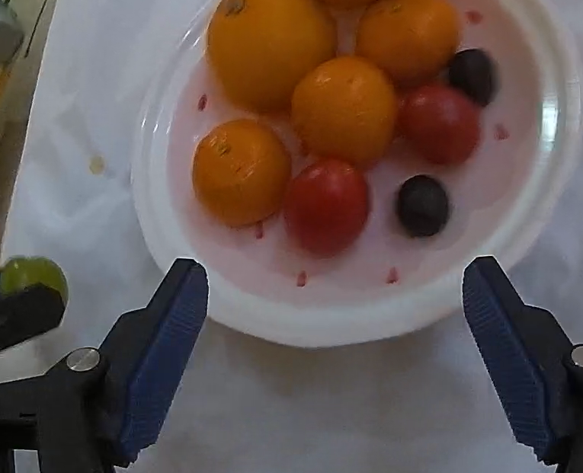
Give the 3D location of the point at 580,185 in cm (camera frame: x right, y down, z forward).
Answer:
(10.5, -1.5, 14.7)

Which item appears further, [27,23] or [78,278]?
[27,23]

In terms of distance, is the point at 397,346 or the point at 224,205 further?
the point at 224,205

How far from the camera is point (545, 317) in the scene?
88 millimetres

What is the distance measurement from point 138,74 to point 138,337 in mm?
206

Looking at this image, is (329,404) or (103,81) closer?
(329,404)

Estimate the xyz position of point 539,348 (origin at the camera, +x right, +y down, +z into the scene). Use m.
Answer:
(0.046, 0.023, 0.079)

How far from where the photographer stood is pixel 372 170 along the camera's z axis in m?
0.191

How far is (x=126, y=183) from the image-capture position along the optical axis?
0.787 feet

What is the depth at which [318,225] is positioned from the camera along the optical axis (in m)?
0.171

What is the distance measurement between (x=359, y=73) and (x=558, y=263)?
0.334 ft

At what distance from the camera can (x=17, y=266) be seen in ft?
0.549

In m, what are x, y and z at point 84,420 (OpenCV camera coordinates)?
(-0.034, 0.032, 0.069)

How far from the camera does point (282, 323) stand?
17.0 cm

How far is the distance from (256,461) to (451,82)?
172 mm

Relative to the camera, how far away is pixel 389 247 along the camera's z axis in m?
0.180

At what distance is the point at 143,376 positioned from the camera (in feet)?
0.273

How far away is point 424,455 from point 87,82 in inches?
10.20

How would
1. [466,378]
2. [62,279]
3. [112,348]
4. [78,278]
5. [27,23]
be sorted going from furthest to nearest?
[27,23]
[78,278]
[62,279]
[466,378]
[112,348]

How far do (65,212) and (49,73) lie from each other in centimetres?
12.0

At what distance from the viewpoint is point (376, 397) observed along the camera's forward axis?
16.8 cm

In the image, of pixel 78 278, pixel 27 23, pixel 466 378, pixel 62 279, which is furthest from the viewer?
pixel 27 23

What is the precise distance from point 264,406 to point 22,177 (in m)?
0.210
